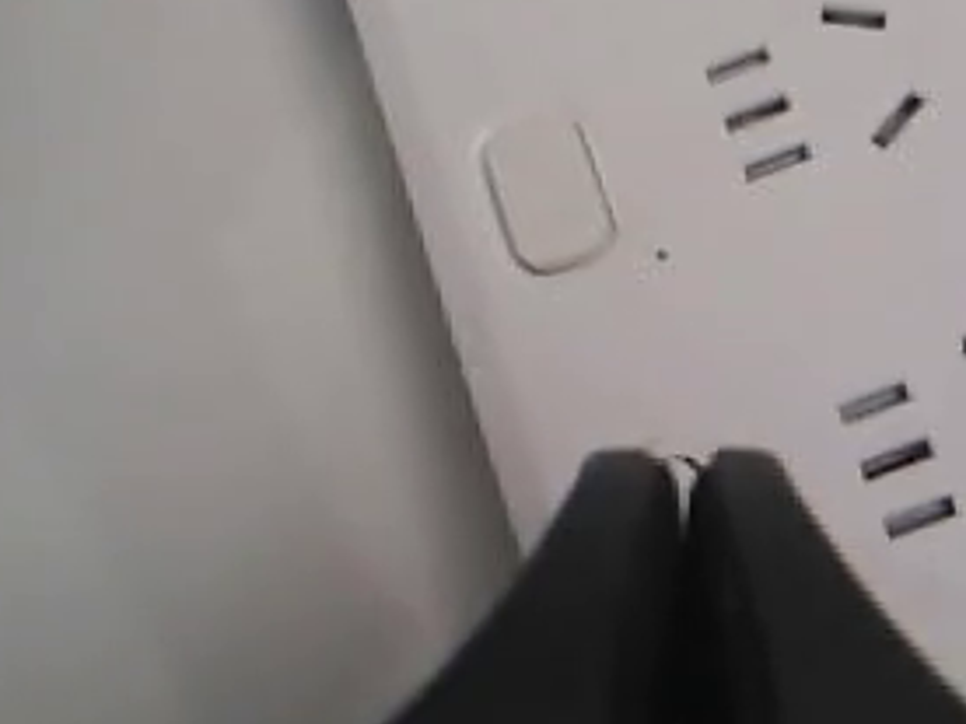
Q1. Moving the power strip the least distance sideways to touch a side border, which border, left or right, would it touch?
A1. Right.

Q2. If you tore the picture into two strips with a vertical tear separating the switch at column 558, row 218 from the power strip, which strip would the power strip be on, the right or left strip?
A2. Right.

